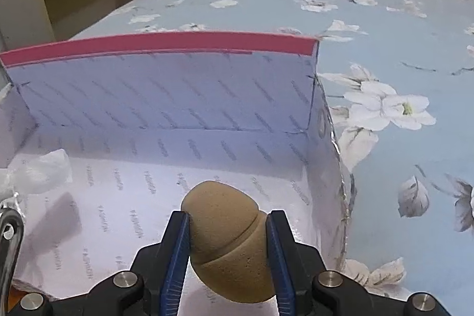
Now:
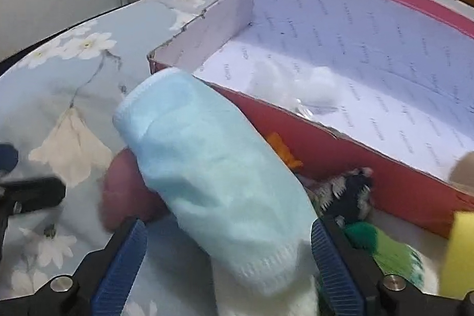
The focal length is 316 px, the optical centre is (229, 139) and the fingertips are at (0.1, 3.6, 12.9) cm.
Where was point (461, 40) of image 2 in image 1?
[228, 62]
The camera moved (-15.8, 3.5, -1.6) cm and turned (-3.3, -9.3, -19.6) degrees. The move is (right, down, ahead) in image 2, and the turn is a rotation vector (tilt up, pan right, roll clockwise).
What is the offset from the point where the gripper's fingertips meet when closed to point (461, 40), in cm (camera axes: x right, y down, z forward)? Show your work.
Match in image 1: (228, 62)
Lens distortion: too large to triangulate
Estimated depth ≈ 21.7 cm
Right of the camera ≈ 21.0 cm
Down from the camera ≈ -9.0 cm
Offset = (right, down, depth) − fingertips = (21.0, -9.0, 21.7) − (0.1, 3.6, 12.9) = (20.9, -12.6, 8.8) cm
Would closing now pinch that exact spot? no
